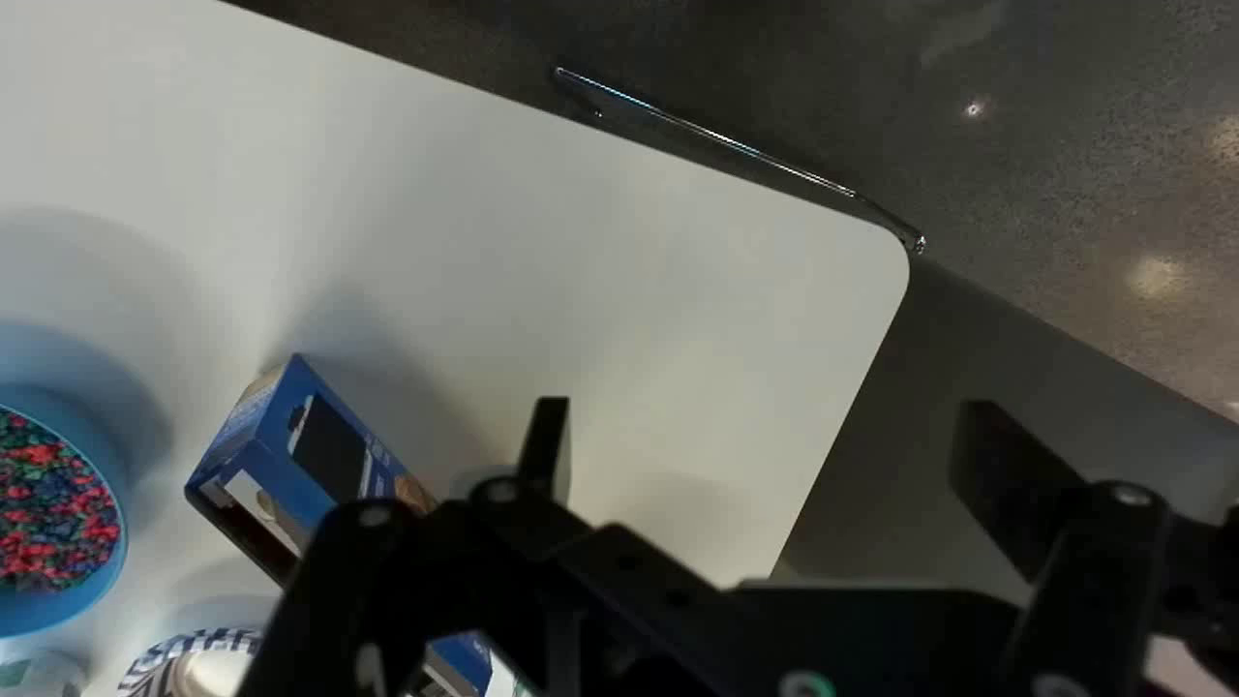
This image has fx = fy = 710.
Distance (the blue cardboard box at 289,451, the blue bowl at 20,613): 259 mm
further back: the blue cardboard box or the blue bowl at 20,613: The blue bowl
